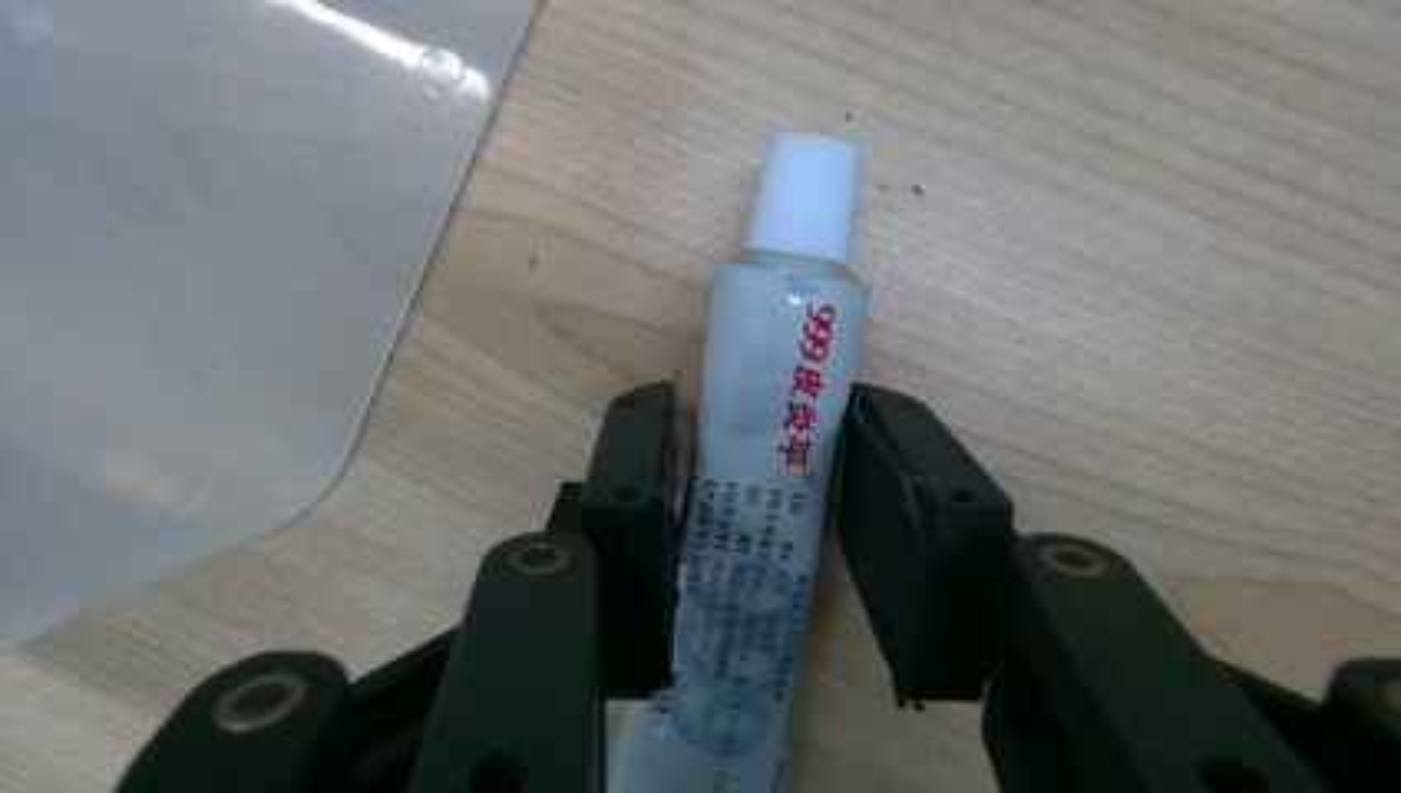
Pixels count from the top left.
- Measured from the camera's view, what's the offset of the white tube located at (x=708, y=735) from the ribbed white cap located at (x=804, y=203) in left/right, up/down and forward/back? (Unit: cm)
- left 1.1 cm, down 6.5 cm and forward 0.5 cm
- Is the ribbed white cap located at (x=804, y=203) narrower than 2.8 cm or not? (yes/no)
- yes
